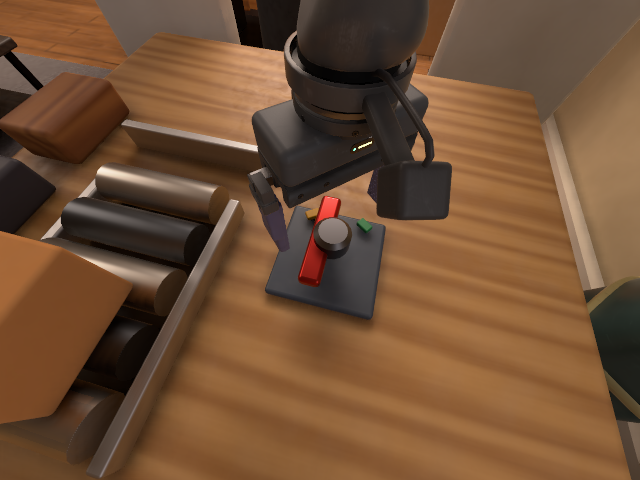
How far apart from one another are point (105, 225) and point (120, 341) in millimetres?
160

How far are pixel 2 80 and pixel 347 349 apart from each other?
301.2 centimetres

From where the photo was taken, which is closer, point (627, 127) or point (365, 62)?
point (365, 62)

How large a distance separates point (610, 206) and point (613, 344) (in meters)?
1.088

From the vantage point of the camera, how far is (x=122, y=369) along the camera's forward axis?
0.264 metres

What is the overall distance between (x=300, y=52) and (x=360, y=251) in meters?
0.277

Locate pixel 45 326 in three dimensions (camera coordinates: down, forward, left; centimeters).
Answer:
(7.1, 20.5, 22.4)

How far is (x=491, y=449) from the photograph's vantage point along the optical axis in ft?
0.900

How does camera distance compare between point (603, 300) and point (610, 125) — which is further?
point (610, 125)

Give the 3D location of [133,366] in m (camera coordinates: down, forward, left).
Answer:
(0.141, 0.279, 0.208)

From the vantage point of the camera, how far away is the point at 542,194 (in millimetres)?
446

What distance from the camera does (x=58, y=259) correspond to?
0.666 feet

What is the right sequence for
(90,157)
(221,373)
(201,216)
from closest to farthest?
(221,373) → (201,216) → (90,157)

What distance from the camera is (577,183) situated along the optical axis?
1312 mm

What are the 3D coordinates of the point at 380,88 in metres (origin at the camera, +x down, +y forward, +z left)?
(-0.071, 0.117, -0.028)

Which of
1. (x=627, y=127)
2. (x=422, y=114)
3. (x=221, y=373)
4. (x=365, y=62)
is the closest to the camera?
(x=365, y=62)

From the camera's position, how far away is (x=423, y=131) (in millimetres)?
92

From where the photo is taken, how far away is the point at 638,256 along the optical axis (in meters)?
0.968

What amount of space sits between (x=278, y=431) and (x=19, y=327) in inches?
9.75

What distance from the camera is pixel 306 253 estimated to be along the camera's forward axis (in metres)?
0.307

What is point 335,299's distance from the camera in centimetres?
33.4

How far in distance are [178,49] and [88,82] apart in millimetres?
284

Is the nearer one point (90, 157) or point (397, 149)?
point (397, 149)
